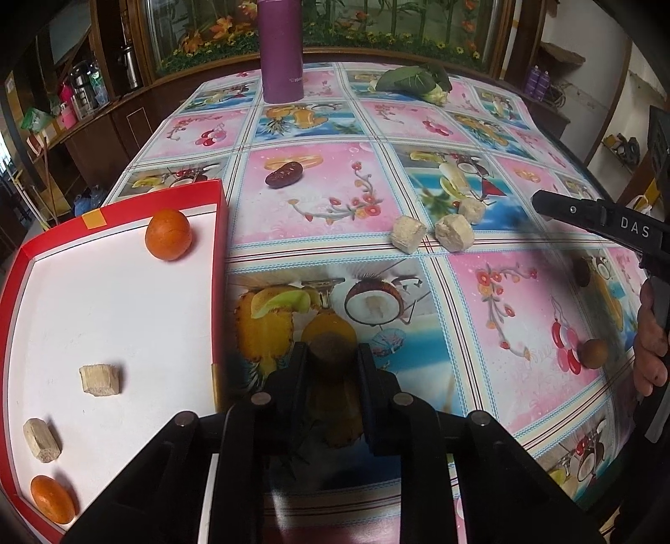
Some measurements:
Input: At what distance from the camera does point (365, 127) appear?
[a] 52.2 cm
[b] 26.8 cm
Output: b
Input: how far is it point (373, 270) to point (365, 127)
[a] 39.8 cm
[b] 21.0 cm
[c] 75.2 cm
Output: b
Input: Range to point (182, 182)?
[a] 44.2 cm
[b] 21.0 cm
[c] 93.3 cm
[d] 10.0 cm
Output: b
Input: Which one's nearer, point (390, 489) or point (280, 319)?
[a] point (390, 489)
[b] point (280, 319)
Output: a
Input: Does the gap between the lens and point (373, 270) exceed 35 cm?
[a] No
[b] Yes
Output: a
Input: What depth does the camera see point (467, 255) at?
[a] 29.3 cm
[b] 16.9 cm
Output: b
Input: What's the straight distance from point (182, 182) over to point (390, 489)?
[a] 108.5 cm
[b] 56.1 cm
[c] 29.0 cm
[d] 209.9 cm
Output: c
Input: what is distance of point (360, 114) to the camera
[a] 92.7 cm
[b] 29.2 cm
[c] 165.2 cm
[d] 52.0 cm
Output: b
